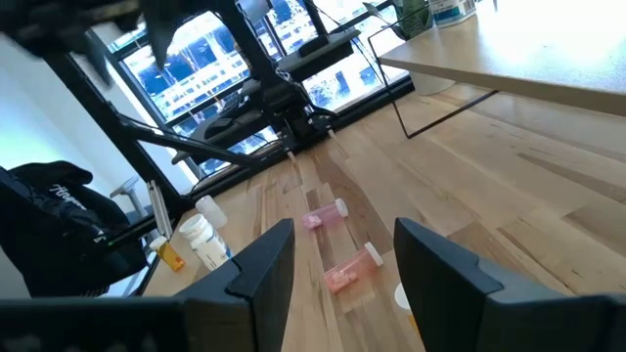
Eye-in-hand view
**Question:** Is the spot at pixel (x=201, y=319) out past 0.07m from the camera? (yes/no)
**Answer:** no

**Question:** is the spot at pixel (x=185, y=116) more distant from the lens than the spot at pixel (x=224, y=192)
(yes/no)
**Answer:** yes

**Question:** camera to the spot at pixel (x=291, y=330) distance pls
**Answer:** about 0.314m

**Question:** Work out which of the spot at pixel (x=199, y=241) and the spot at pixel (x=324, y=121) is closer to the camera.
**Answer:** the spot at pixel (x=199, y=241)

